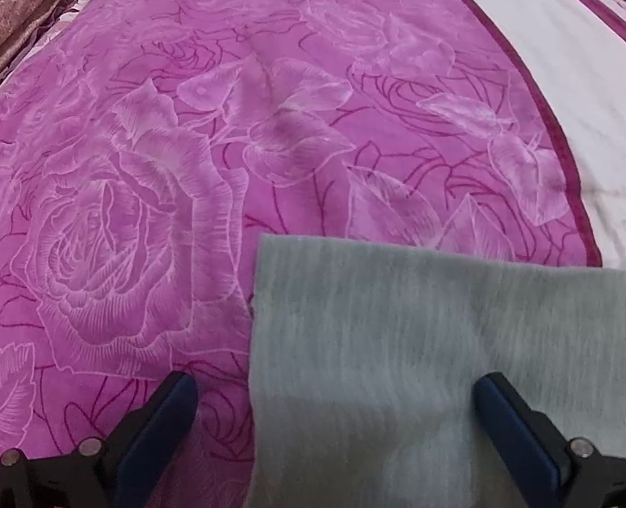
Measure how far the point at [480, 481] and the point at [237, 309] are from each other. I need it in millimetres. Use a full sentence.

A string stretched from the point at [480, 481] to the point at [237, 309] would measure 87 mm.

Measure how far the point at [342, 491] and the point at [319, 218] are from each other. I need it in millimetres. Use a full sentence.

A string stretched from the point at [342, 491] to the point at [319, 218] would measure 77 mm.

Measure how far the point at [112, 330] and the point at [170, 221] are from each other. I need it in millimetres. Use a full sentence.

A string stretched from the point at [112, 330] to the point at [170, 221] would measure 37 mm.

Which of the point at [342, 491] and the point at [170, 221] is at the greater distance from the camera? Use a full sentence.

Comparing the point at [342, 491] with the point at [170, 221], the object at greater depth is the point at [170, 221].

